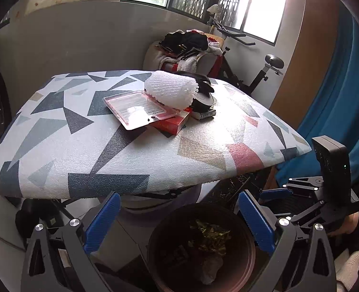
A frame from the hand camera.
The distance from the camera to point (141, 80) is 48.1 centimeters.
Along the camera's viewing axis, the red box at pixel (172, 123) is 25.9 centimeters out.
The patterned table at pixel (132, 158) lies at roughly 20.9 centimeters from the camera.
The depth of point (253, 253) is 25.3 centimeters.
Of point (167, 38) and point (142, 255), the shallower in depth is point (142, 255).
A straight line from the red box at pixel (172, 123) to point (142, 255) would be 49.1 centimeters long.
